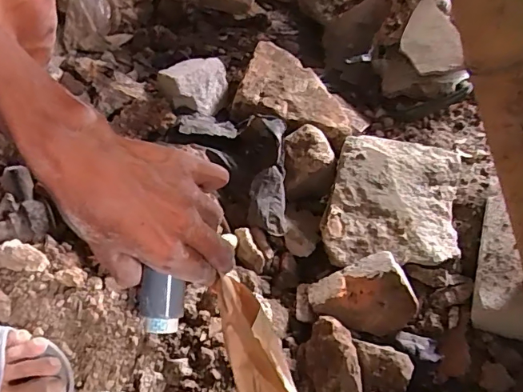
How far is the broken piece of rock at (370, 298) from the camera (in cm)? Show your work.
Opposite edges: (313, 311), (401, 267)
True size ~ 11.0 cm
Size in the image = sqrt((401 - 313)**2 + (311 - 267)**2) = 98 px
Focal length ~ 460 px
Depth = focal length * true size / size in the image = 460 * 11.0 / 98 = 51.6 cm
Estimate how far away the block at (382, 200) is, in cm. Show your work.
Opposite edges: (320, 233), (457, 233)
True size ~ 16.9 cm
Size in the image = 457 - 320 = 137 px
Depth = focal length * true size / size in the image = 460 * 16.9 / 137 = 56.7 cm
